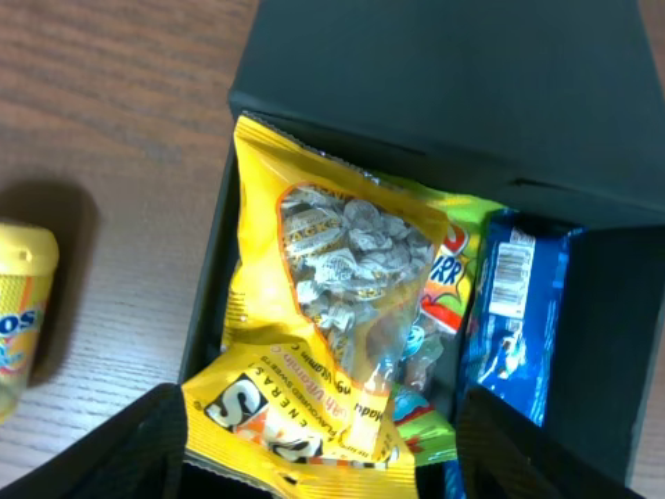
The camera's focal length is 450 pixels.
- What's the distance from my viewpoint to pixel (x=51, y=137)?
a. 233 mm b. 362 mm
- a. 233 mm
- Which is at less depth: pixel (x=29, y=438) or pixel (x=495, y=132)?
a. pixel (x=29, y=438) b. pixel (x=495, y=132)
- b. pixel (x=495, y=132)
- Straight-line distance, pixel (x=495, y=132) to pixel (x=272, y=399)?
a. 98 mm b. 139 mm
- b. 139 mm
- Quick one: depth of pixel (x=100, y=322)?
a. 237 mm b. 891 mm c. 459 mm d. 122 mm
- a. 237 mm
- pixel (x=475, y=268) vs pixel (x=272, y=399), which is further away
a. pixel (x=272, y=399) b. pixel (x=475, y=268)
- b. pixel (x=475, y=268)
